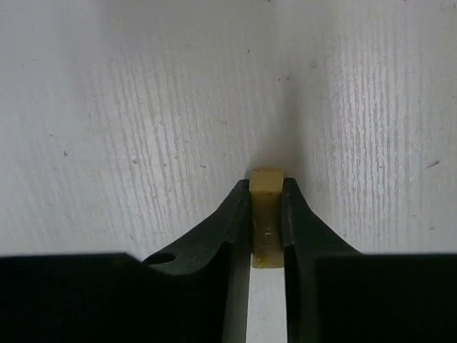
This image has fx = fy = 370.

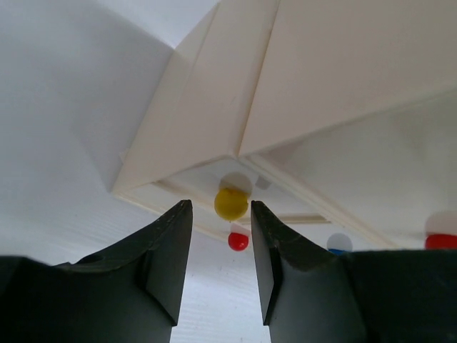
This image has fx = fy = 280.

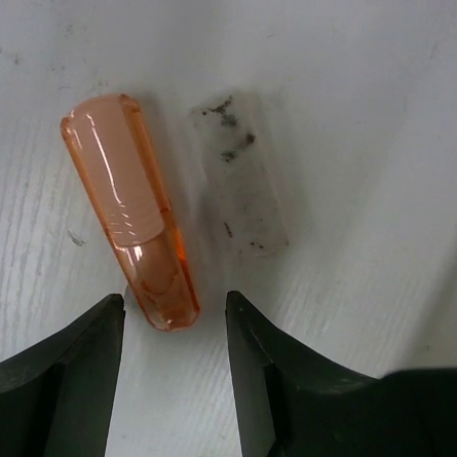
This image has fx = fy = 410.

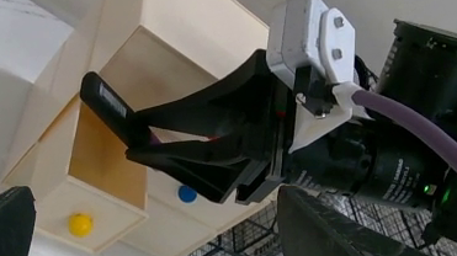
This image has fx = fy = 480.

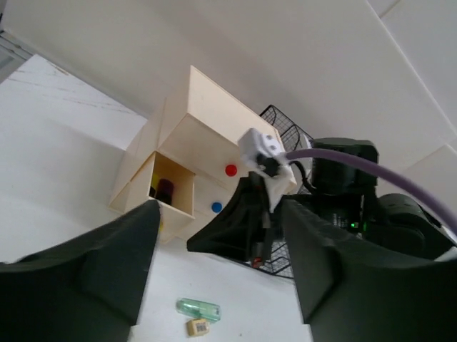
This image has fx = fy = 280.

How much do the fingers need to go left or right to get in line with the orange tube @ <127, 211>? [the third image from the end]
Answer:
0.6 inches to the left
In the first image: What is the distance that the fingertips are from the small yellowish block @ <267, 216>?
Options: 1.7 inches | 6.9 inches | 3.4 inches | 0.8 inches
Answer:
0.8 inches
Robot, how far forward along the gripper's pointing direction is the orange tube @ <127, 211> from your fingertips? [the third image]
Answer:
0.6 inches
